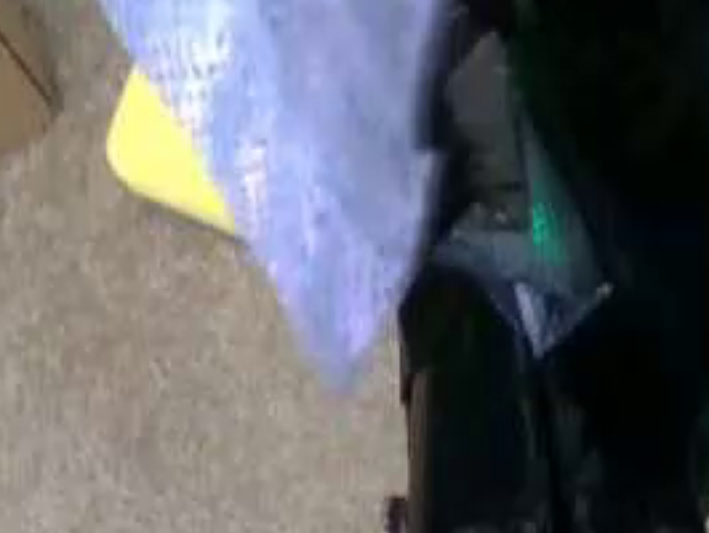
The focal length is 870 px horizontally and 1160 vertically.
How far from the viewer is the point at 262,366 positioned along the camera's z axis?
33.7cm

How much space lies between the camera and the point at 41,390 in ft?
1.136

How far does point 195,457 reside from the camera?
1.085 feet

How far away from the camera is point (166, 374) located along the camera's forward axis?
342mm

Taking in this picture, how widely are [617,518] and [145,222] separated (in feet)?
0.950

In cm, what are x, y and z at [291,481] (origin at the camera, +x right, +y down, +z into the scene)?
(-2.2, 6.0, 32.3)

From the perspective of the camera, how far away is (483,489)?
101mm

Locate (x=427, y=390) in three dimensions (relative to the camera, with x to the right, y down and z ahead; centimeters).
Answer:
(1.0, 1.2, 11.3)

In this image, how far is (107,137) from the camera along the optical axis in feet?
1.128

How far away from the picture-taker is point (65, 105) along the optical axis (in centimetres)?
38.1

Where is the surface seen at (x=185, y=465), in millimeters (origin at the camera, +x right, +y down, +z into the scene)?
(-62, 56, 330)

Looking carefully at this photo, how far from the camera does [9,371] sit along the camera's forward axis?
1.148ft

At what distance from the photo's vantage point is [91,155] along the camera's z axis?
0.373 metres
